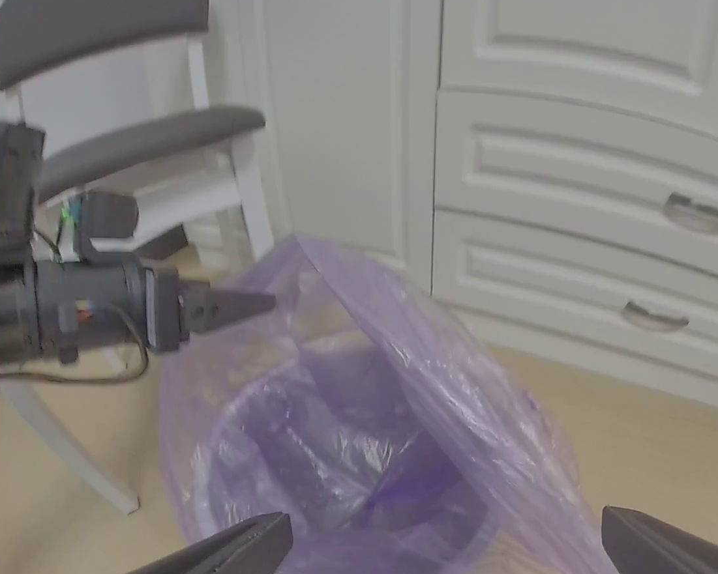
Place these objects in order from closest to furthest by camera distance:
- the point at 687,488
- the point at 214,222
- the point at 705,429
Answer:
the point at 687,488 < the point at 705,429 < the point at 214,222

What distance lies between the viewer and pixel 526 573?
0.909ft

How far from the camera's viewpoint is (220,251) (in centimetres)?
99.1

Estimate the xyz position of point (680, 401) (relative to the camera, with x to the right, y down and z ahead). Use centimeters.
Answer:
(58.6, 19.3, 41.6)

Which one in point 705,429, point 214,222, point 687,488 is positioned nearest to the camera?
point 687,488

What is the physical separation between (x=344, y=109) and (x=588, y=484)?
0.703 meters

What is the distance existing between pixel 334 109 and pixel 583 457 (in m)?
0.694

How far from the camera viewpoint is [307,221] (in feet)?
2.401

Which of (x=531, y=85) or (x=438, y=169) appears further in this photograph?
(x=438, y=169)

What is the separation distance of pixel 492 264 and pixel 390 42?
0.385 meters

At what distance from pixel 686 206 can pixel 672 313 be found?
17.8 centimetres

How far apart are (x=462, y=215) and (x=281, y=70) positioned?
422mm

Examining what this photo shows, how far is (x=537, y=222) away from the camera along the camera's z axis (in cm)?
46.0

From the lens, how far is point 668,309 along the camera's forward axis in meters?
0.386

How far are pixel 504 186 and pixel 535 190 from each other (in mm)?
47

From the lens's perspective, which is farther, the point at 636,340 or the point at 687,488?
the point at 636,340

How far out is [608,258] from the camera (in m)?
0.418

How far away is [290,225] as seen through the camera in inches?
30.12

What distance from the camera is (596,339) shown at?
19.10 inches

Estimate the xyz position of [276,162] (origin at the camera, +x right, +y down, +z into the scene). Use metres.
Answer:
(-0.173, -0.254, 0.696)

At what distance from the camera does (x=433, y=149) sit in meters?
0.505

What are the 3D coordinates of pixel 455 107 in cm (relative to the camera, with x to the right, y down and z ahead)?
(12.6, -26.2, 45.3)
